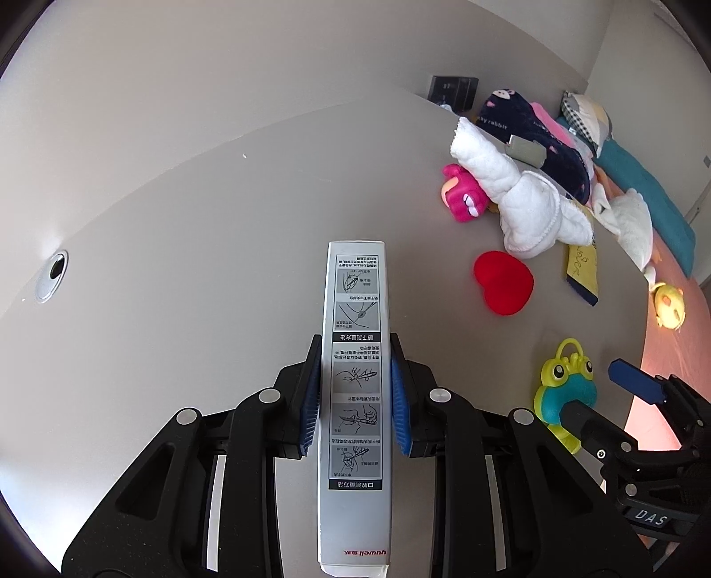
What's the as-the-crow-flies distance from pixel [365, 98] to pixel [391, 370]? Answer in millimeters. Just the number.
396

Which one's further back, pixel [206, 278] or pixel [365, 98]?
pixel [365, 98]

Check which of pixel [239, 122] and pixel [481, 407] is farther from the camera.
pixel [239, 122]

